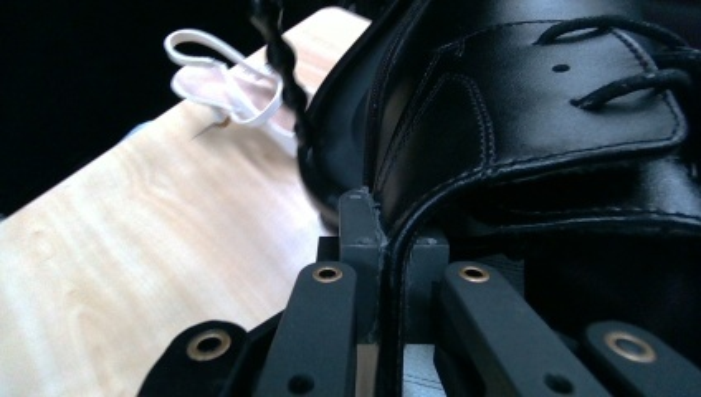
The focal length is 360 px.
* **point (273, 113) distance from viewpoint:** 33.7 cm
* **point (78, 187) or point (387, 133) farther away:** point (78, 187)
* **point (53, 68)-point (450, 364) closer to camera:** point (450, 364)
